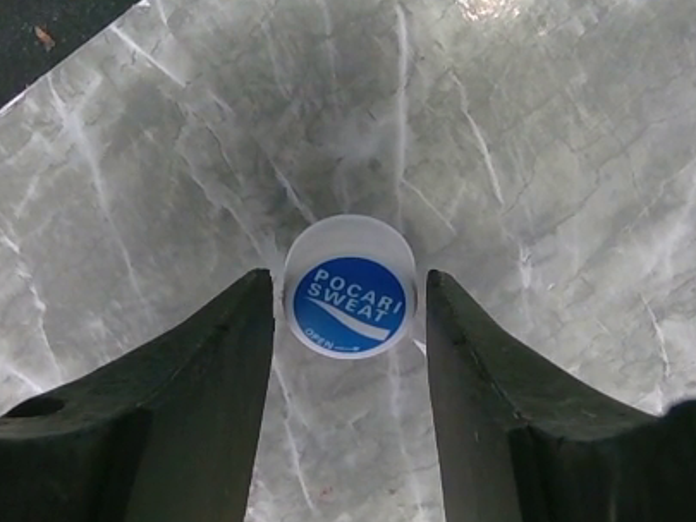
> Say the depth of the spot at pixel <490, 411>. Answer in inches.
3.0 in
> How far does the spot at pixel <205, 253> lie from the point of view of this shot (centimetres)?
15.8 cm
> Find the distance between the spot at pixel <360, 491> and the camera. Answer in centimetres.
19.6 cm
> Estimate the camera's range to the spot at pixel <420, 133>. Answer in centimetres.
14.4 cm
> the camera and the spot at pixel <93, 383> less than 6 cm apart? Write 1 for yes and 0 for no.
0
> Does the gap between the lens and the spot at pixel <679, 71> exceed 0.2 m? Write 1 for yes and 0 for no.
0
